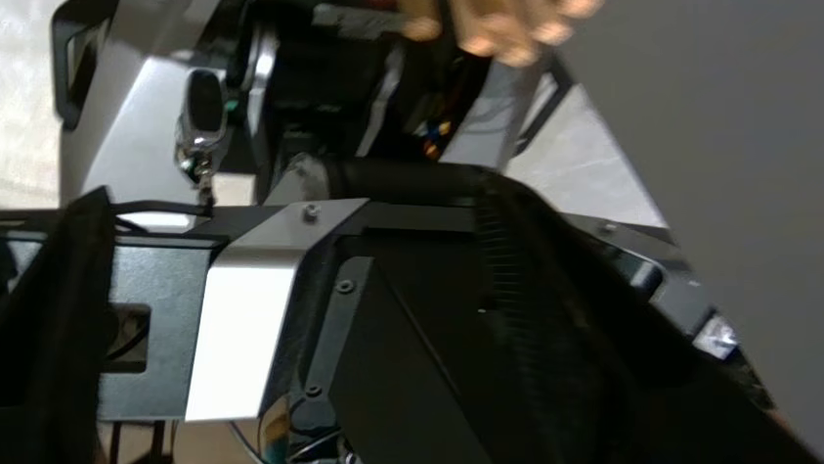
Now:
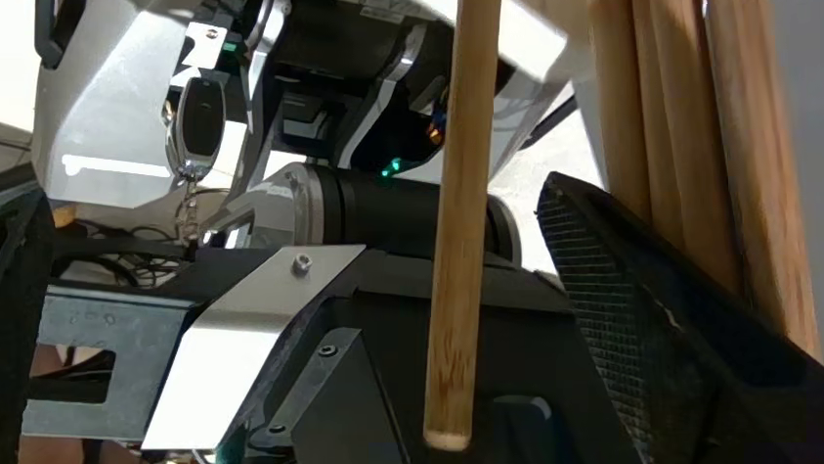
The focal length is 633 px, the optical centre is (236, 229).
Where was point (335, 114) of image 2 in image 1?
[336, 142]
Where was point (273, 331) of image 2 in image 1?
[289, 265]
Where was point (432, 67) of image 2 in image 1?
[417, 85]
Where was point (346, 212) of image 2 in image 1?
[349, 188]
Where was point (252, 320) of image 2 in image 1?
[269, 255]
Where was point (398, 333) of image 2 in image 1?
[408, 258]
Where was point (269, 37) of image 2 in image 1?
[262, 74]
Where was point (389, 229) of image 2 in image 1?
[389, 195]
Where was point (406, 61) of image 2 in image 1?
[391, 81]
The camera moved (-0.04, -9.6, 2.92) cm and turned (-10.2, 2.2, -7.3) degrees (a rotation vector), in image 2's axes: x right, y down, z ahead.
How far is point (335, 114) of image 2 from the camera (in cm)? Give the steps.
In image 1: (336, 142)
Lens distortion: small
With the camera's turn undone = (336, 142) rotated by (10.2, -2.2, 7.3) degrees = (333, 37)
Parallax in y = 37 - 114 = -77 px
Pixels from centre = 37 - 229 = -192 px
Depth = (focal length × move down - pixels from centre × move ahead) / parallax = (633 × (-9.6) - (-192) × 2.92) / (-77) = (-6076.8 - (-560.64)) / (-77) = -5516.16 / (-77) = 71.6 cm
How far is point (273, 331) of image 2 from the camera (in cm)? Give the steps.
In image 1: (289, 265)
Lens distortion: small
With the camera's turn undone = (289, 265) rotated by (10.2, -2.2, 7.3) degrees = (267, 157)
Parallax in y = 157 - 331 = -174 px
Pixels from centre = 157 - 229 = -72 px
Depth = (focal length × move down - pixels from centre × move ahead) / parallax = (633 × (-9.6) - (-72) × 2.92) / (-174) = (-6076.8 - (-210.24)) / (-174) = -5866.56 / (-174) = 33.7 cm
